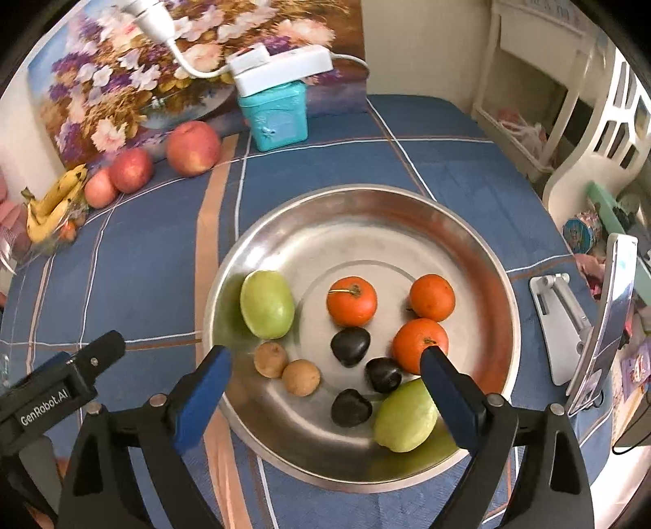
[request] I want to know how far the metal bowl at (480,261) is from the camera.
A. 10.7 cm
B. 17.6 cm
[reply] B
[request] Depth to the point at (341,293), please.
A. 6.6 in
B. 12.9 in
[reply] A
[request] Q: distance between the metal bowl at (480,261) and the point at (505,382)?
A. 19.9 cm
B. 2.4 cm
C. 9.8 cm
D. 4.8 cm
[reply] C
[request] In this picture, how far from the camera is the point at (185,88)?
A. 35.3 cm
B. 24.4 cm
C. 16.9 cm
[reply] B
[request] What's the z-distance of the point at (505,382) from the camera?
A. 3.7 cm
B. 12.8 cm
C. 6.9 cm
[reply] B
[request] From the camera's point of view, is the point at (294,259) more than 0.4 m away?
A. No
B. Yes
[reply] A
